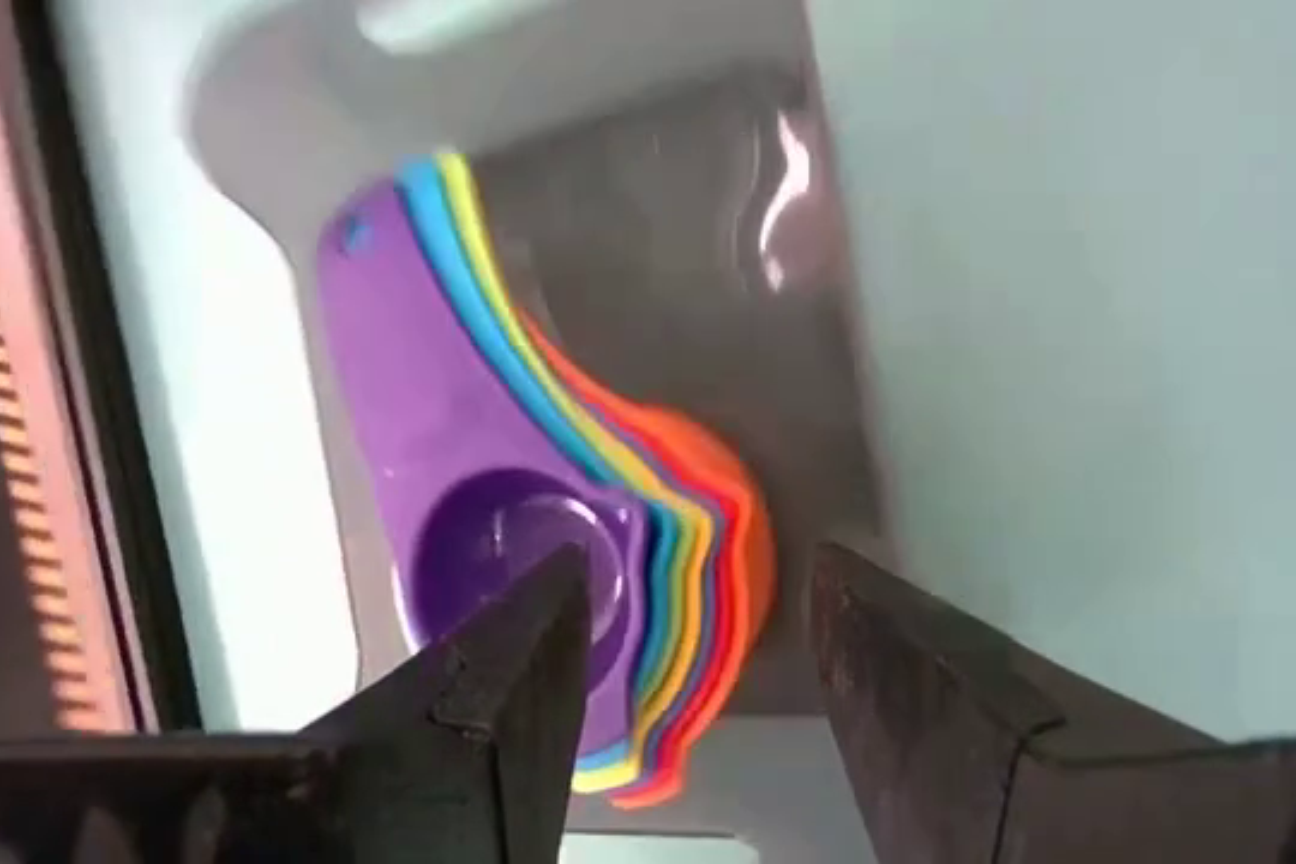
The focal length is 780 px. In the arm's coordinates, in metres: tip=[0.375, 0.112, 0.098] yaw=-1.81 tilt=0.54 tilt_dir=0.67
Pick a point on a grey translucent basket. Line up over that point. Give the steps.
Grey translucent basket: at (646, 241)
Where the gripper would land: (839, 502)
Gap right in the picture ≈ -0.052 m
Gap up in the picture ≈ 0.072 m
Picture right, in the arm's axes = (cos(yaw), sin(yaw)) = (cos(-1.81), sin(-1.81)) = (-0.237, -0.972)
Picture up, in the arm's axes = (-sin(yaw), cos(yaw)) = (0.972, -0.237)
Move = gap right · picture right + gap up · picture up = -0.052 · (-0.237, -0.972) + 0.072 · (0.972, -0.237) = (0.082, 0.033) m
Goal = tip + move = (0.375, 0.112) + (0.082, 0.033) = (0.457, 0.145) m
Distance to move = √(0.082² + 0.033²) = 0.088 m
Lined up before the move (within 0.02 m)? 0.088 ≥ 0.02, so no
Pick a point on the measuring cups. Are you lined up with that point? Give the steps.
Measuring cups: at (505, 457)
Where the gripper would land: (839, 502)
Gap right in the picture ≈ -0.048 m
Gap up in the picture ≈ 0.015 m
Picture right, in the arm's axes = (cos(yaw), sin(yaw)) = (cos(-1.81), sin(-1.81)) = (-0.237, -0.972)
Picture up, in the arm's axes = (-sin(yaw), cos(yaw)) = (0.972, -0.237)
Move = gap right · picture right + gap up · picture up = -0.048 · (-0.237, -0.972) + 0.015 · (0.972, -0.237) = (0.026, 0.043) m
Goal = tip + move = (0.375, 0.112) + (0.026, 0.043) = (0.401, 0.155) m
Distance to move = √(0.026² + 0.043²) = 0.050 m
Lined up (within 0.02 m)? 0.050 ≥ 0.02, so no
